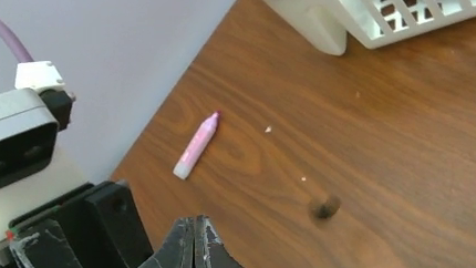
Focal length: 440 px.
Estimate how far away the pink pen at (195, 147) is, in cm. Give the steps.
Physical span: about 10.0 cm
Opposite edges: (177, 176), (218, 112)
Span in pixels = sqrt((218 - 177)^2 + (176 - 112)^2) = 76 px
Distance from the camera = focal length * physical span / span in pixels = 440 * 10.0 / 76 = 57.9 cm
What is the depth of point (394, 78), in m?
0.429
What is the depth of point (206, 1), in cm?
67.5
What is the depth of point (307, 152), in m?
0.465
